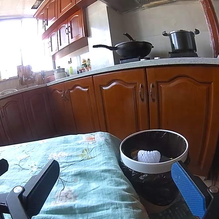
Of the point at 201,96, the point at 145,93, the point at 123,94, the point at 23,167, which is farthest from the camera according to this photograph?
the point at 123,94

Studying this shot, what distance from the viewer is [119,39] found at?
1294mm

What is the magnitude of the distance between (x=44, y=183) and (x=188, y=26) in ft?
4.723

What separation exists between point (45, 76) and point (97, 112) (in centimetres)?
135.4

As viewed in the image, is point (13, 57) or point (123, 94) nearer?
point (123, 94)

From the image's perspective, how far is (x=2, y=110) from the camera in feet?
3.967

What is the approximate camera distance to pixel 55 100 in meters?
1.567

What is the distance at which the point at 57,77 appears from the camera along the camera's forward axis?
1797mm

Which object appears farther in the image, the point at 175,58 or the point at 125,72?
the point at 125,72

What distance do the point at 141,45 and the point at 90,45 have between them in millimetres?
685

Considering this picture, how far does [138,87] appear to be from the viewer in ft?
2.746

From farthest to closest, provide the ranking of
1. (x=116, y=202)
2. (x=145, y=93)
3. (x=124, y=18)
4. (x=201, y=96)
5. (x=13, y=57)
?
(x=13, y=57), (x=124, y=18), (x=145, y=93), (x=201, y=96), (x=116, y=202)

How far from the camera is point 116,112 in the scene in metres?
1.002

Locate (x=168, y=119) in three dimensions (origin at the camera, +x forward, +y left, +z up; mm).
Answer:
(760, -362, -56)

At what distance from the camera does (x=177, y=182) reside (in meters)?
0.088

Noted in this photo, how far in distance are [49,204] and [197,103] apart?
77.6 centimetres

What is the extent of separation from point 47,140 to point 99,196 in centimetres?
42.1

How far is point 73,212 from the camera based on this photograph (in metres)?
0.188

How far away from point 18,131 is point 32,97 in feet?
1.523

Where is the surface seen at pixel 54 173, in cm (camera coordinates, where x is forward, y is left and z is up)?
(9.6, 4.7, -5.3)

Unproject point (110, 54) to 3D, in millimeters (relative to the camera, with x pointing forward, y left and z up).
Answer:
(1258, -13, 550)

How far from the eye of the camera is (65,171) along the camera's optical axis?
322 millimetres
